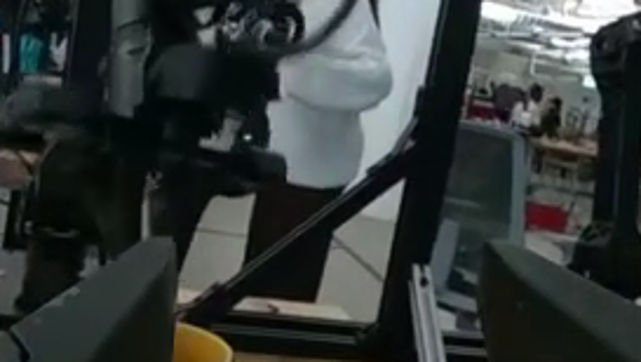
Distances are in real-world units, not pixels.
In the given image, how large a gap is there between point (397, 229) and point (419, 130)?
0.11 metres

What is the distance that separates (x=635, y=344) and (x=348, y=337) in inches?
29.98

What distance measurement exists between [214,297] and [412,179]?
0.23 meters

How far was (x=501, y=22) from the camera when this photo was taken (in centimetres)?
500.4

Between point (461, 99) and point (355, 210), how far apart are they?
0.507 feet

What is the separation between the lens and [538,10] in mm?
5004

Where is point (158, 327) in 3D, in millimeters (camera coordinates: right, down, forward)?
(-19, 17, 89)

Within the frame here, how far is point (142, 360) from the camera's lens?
3.28 inches

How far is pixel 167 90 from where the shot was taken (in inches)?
16.64

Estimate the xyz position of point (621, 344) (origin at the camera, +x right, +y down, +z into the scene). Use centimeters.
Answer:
(2.9, 1.6, 7.6)

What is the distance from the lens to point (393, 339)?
0.82m

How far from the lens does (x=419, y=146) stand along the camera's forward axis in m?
0.78

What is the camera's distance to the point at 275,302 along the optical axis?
876 millimetres

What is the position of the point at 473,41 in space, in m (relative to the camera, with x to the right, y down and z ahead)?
(0.151, -0.140, 0.764)

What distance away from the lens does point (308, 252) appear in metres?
0.80

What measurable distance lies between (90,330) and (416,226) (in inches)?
29.27

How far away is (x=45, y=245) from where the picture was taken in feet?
2.35
